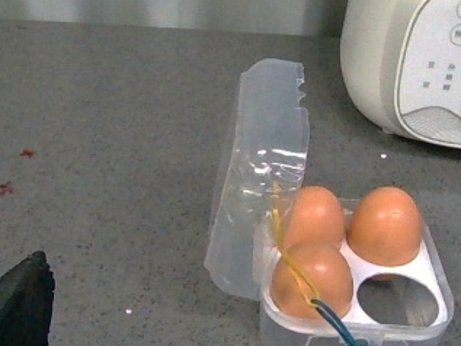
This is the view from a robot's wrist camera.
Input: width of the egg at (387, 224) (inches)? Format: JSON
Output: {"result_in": 1.5}
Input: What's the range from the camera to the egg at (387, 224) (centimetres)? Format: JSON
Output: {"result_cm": 31.7}
